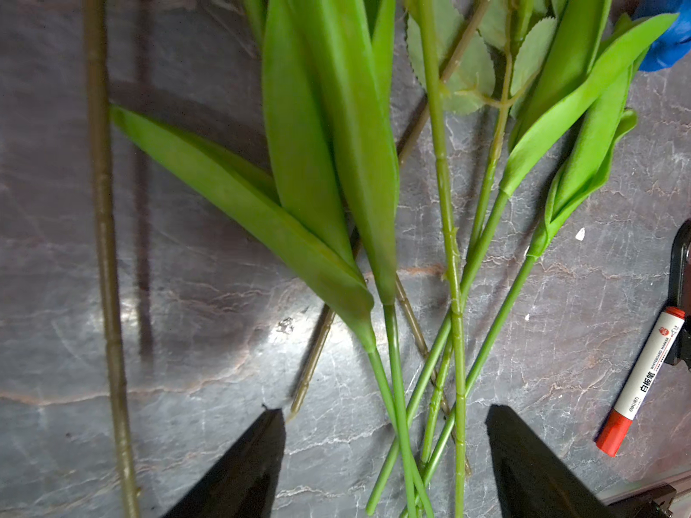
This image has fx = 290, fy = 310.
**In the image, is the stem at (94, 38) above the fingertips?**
Yes.

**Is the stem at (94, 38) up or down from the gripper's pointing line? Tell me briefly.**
Shift up.

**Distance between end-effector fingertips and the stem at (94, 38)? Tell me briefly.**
About 133 mm.

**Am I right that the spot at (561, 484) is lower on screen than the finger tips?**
Yes.

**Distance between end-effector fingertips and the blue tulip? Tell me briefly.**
About 215 mm.

